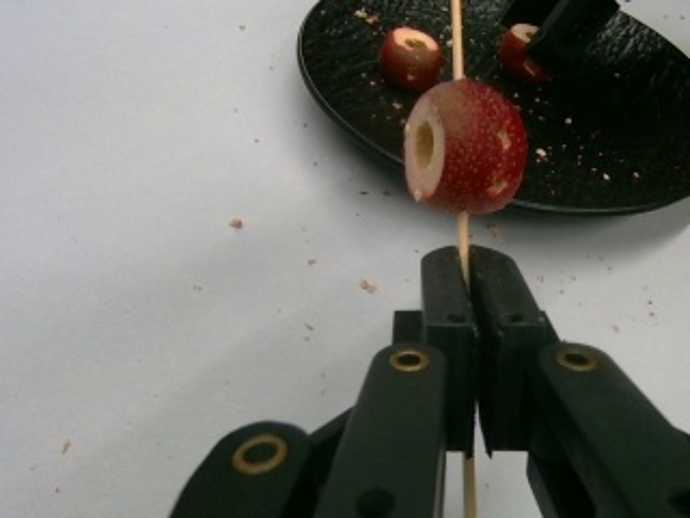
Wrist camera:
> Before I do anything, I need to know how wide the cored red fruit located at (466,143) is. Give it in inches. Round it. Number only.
1
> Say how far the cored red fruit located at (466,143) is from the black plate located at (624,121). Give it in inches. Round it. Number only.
7
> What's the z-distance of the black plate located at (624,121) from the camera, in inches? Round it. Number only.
9
